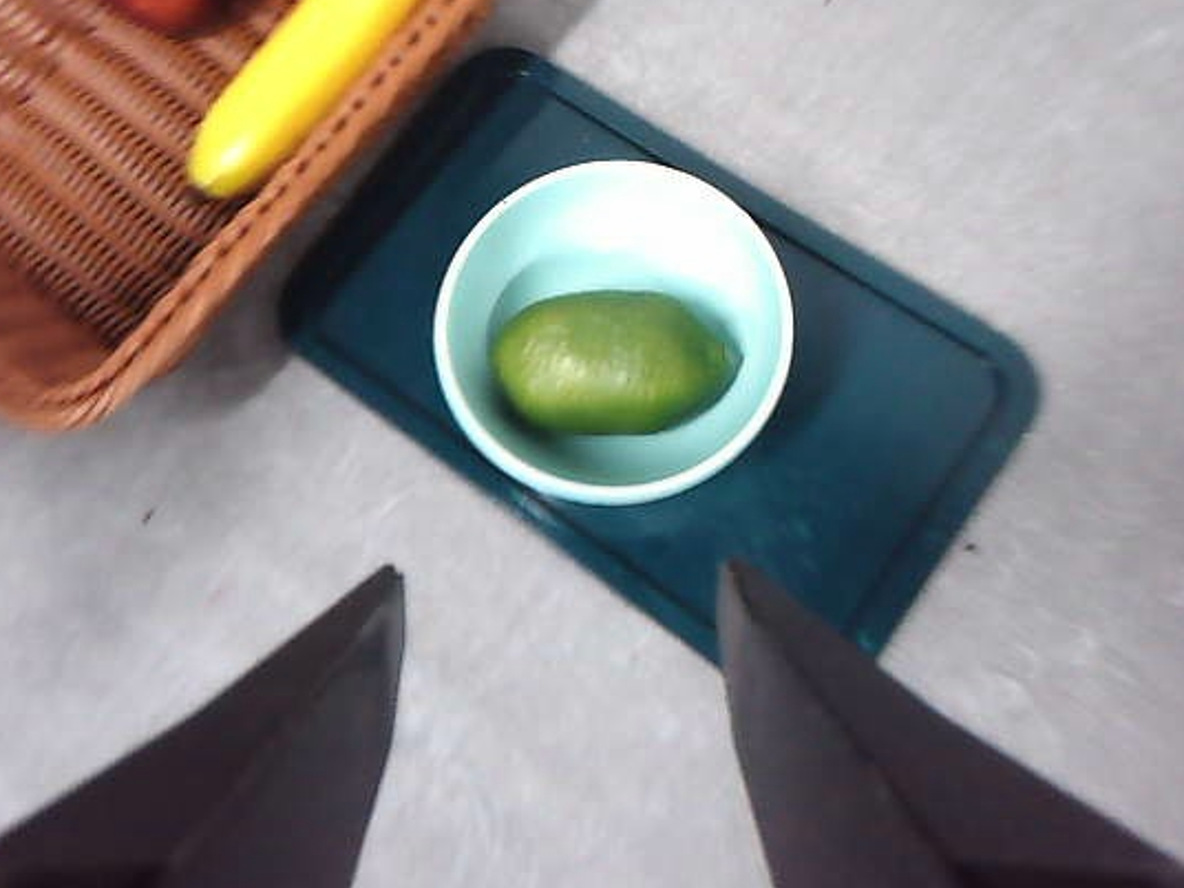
[INFO] the dark tray actual length: 26.8 centimetres
[INFO] estimated width of the pale teal bowl: 12.0 centimetres
[INFO] sensor-to-pale teal bowl distance: 37.2 centimetres
[INFO] d(the pale teal bowl located at (599, 226), the basket located at (20, 215)): 25.0 centimetres
